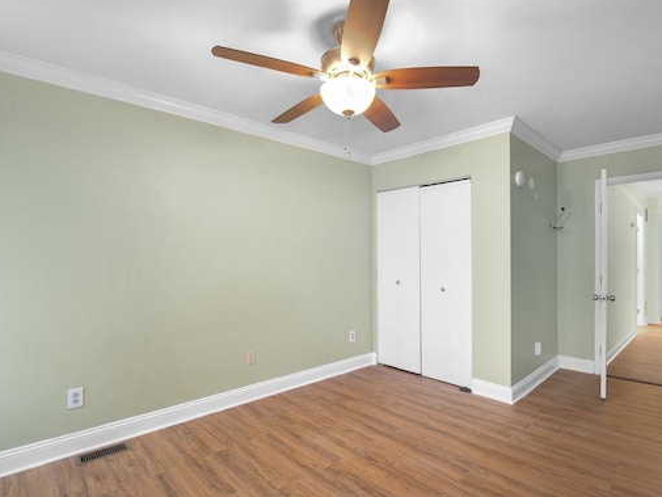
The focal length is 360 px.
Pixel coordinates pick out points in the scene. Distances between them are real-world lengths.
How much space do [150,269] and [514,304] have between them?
9.70ft

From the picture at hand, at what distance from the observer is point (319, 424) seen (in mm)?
2699

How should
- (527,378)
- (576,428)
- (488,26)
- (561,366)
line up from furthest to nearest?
(561,366), (527,378), (576,428), (488,26)

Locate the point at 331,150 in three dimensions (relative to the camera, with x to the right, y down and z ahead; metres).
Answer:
(0.02, -1.03, 3.77)

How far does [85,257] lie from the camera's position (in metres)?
2.49

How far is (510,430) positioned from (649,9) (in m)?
2.63

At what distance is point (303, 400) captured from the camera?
3136mm

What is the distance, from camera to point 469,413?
2.76 meters

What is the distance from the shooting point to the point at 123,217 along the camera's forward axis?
2.63 metres

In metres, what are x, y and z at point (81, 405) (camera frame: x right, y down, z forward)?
(-1.59, 1.02, 2.45)

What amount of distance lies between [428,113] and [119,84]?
87.9 inches

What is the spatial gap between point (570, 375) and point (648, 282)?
4.32 meters

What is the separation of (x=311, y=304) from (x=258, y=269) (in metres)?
0.67

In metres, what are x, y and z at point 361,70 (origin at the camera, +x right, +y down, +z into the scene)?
(0.15, -0.86, 1.72)

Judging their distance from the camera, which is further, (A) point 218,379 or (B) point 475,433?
(A) point 218,379

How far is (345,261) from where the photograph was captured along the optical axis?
3900mm

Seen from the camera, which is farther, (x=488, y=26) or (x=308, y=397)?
(x=308, y=397)

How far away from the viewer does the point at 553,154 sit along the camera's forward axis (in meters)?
3.68

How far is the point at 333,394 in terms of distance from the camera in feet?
10.7

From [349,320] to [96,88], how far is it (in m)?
2.90

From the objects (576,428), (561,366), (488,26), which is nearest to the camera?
(488,26)

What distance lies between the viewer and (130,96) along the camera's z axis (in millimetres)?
2653
